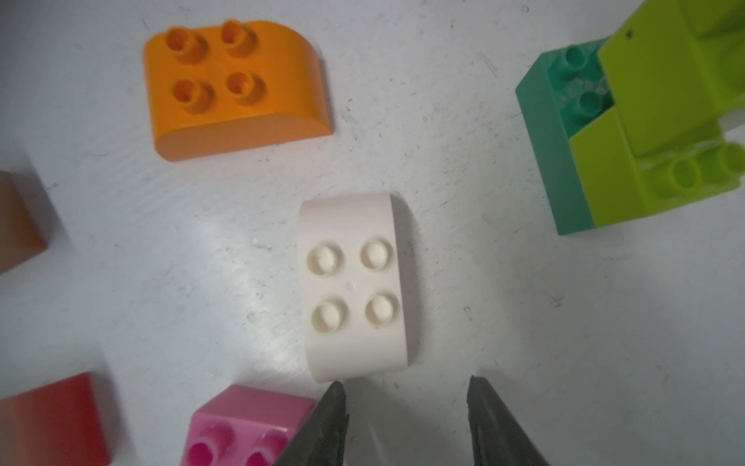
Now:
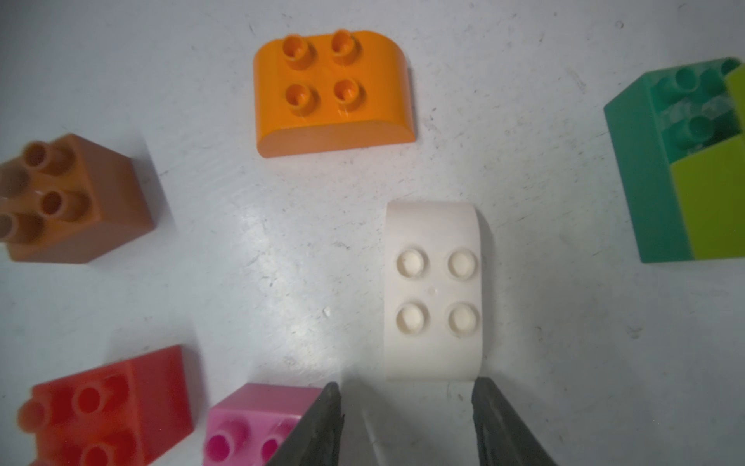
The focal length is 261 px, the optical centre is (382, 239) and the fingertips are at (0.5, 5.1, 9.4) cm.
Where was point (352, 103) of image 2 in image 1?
[248, 97]
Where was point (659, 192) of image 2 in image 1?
[564, 167]
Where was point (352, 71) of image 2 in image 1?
[249, 63]
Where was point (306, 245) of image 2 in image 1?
[224, 250]
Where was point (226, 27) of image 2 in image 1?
[113, 22]
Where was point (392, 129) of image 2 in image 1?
[304, 123]
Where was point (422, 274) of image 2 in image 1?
[336, 270]
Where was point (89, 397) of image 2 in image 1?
out of view
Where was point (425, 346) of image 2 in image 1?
[346, 341]
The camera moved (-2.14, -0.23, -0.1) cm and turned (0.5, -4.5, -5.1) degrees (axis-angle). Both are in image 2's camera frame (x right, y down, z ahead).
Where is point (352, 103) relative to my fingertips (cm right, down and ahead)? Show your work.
Same point in image 1: (248, 97)
Lens distortion: small
Without the rotation = (248, 97) rotated by (-0.5, 4.5, 5.1) degrees = (286, 95)
Disparity in x = 286 - 352 = -66 px
Pixels from centre = 286 - 382 = -96 px
Depth = (focal length * move right - pixels from centre * move ahead) / disparity = (261 * (-2.14) - (-96) * (-0.1)) / (-66) = (-558.54 - 9.6) / (-66) = -568.14 / (-66) = 8.6 cm
Right of the camera: about -1.0 cm
Down from the camera: about -4.2 cm
From the fingertips = (right, down, depth) - fingertips = (-1.0, -4.2, 8.6) - (0.5, 5.1, 9.4) = (-1.5, -9.3, -0.8) cm
Would the fingertips close on that exact spot? no
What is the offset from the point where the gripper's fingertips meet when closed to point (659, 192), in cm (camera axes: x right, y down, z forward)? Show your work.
Same point in image 1: (564, 167)
Lens distortion: small
Without the rotation = (564, 167) rotated by (-0.5, 4.5, 5.1) degrees = (602, 183)
Disparity in x = 602 - 659 = -57 px
Pixels from centre = 602 - 382 = 220 px
Depth = (focal length * move right - pixels from centre * move ahead) / disparity = (261 * (-2.14) - 220 * (-0.1)) / (-57) = (-558.54 - (-22)) / (-57) = -536.54 / (-57) = 9.4 cm
Right of the camera = (x - centre x) * depth / focal length = (659 - 382) * 9.4 / 261 = 10.0 cm
Down from the camera = (y - centre y) * depth / focal length = (192 - 239) * 9.4 / 261 = -1.7 cm
From the fingertips = (right, down, depth) - fingertips = (10.0, -1.7, 9.4) - (0.5, 5.1, 9.4) = (9.5, -6.8, 0.0) cm
Would the fingertips close on that exact spot? no
